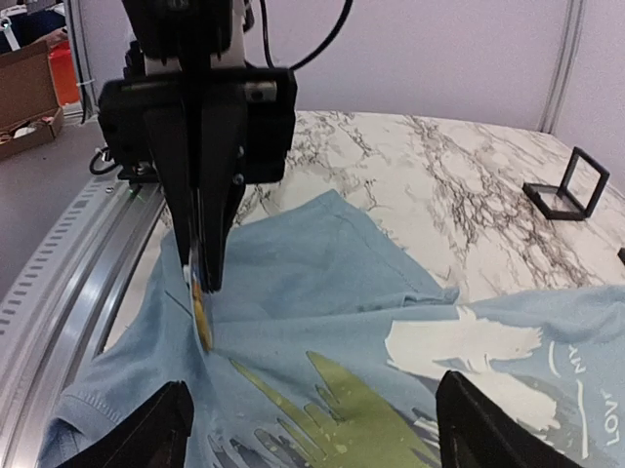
distance the shirt at (312,283) and the point at (239,291)
Answer in cm. Roughly is fine.
Answer:
About 5 cm.
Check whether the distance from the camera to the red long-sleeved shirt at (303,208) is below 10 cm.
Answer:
I can't spot any red long-sleeved shirt.
Which is at less depth: the point at (231,23) or the point at (572,279)?
Answer:
The point at (231,23).
depth of the point at (288,35)
Answer in cm. Roughly is fine.
Answer:
The camera is 53 cm from the point at (288,35).
